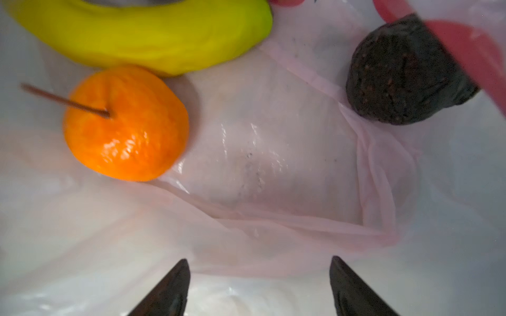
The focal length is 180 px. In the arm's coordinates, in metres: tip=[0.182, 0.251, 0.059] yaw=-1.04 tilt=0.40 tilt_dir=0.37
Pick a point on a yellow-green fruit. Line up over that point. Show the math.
Yellow-green fruit: at (142, 32)
Where the gripper would land: (251, 225)
Gap right in the picture ~ -0.063 m
Gap up in the picture ~ 0.117 m
Picture right, in the arm's axes = (cos(yaw), sin(yaw)) = (cos(-1.04), sin(-1.04)) = (0.506, -0.862)
Picture up, in the arm's axes = (-sin(yaw), cos(yaw)) = (0.862, 0.506)
Move = gap right * picture right + gap up * picture up = -0.063 * (0.506, -0.862) + 0.117 * (0.862, 0.506) = (0.069, 0.114) m
New position = tip + move = (0.182, 0.251) + (0.069, 0.114) = (0.251, 0.365) m
Length of the move = sqrt(0.069**2 + 0.114**2) = 0.133 m
Lined up before moving (within 0.02 m)? 0.133 >= 0.02, so no
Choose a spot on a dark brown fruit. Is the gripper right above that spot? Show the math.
Dark brown fruit: at (405, 73)
Where the gripper would land: (251, 225)
Gap right in the picture ~ 0.079 m
Gap up in the picture ~ 0.095 m
Picture right, in the arm's axes = (cos(yaw), sin(yaw)) = (cos(-1.04), sin(-1.04)) = (0.506, -0.862)
Picture up, in the arm's axes = (-sin(yaw), cos(yaw)) = (0.862, 0.506)
Move = gap right * picture right + gap up * picture up = 0.079 * (0.506, -0.862) + 0.095 * (0.862, 0.506) = (0.122, -0.020) m
New position = tip + move = (0.182, 0.251) + (0.122, -0.020) = (0.304, 0.231) m
Length of the move = sqrt(0.122**2 + (-0.020)**2) = 0.124 m
Lined up (within 0.02 m)? 0.124 >= 0.02, so no
